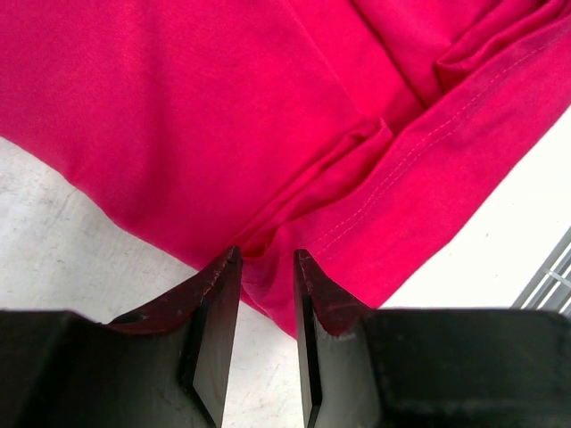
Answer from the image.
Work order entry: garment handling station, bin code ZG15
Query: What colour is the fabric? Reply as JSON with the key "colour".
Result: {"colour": "red"}
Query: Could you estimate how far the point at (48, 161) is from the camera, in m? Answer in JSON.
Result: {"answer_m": 0.132}
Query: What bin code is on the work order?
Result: The bin code is ZG15.
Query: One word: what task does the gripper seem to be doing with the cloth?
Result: folding
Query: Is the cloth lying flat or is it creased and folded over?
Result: creased and folded over
